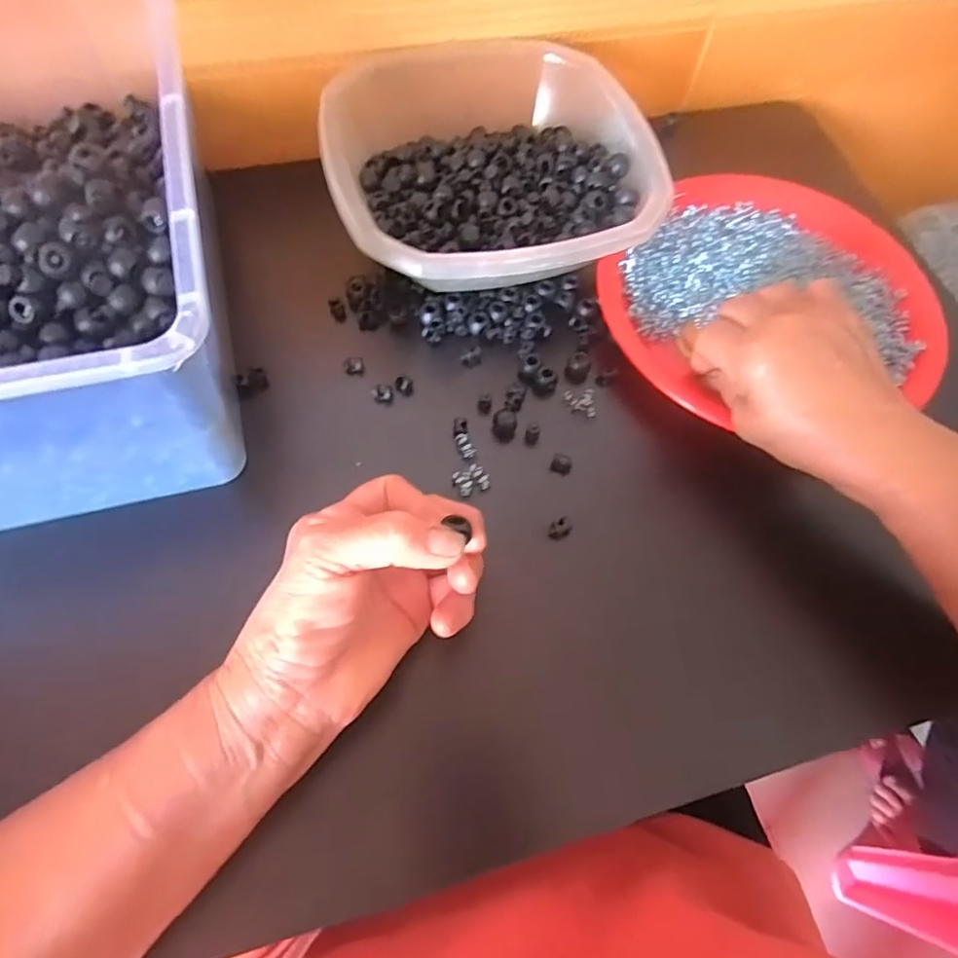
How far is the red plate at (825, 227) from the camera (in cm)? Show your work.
Endpoints: (598, 303), (941, 303)
Actual span ~ 23.7 cm
Apparent span = 941 - 598 = 343 px
Focal length ~ 580 px
Distance = focal length * actual span / apparent span = 580 * 23.7 / 343 = 40.1 cm
